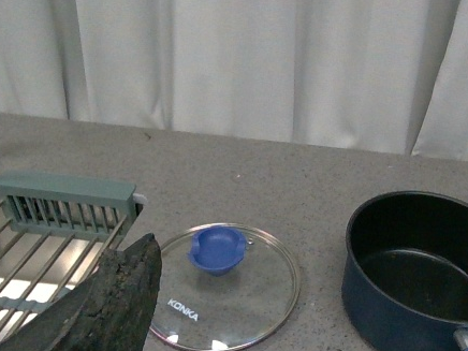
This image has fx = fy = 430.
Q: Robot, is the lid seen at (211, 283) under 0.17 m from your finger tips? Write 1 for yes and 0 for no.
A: 0
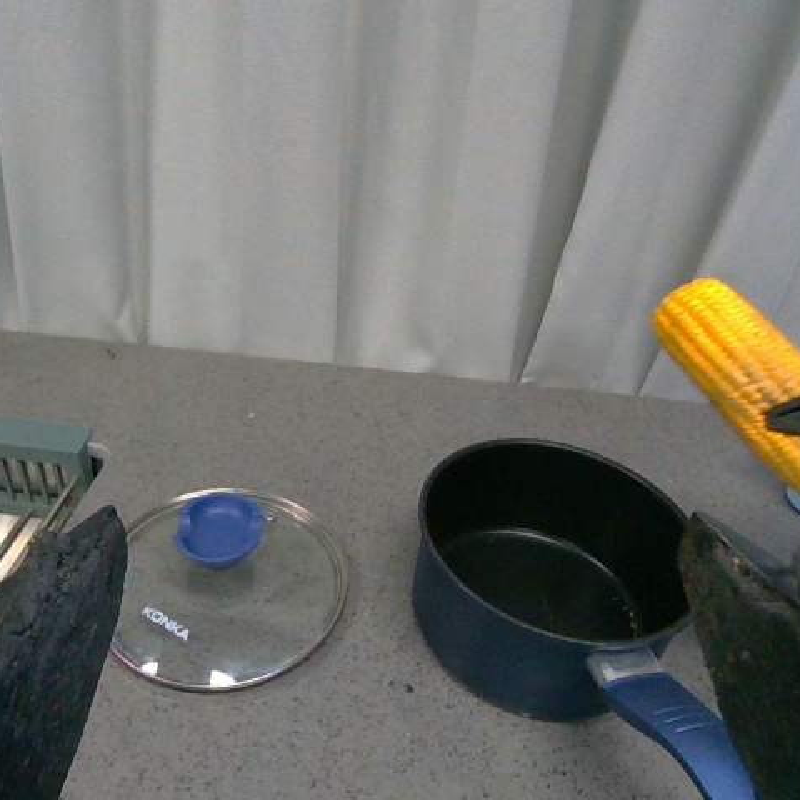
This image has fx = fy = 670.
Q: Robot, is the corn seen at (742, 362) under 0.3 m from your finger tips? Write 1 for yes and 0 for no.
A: 1
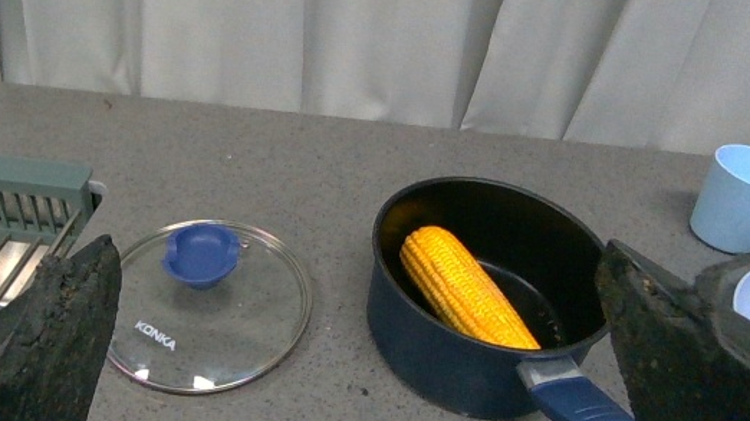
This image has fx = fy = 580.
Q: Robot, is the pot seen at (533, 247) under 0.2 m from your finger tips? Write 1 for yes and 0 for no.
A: 0
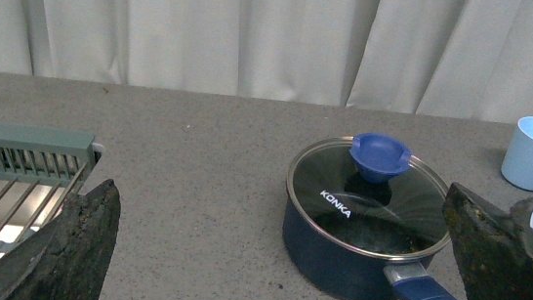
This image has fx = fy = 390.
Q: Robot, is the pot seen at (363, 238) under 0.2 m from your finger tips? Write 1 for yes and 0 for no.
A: 0
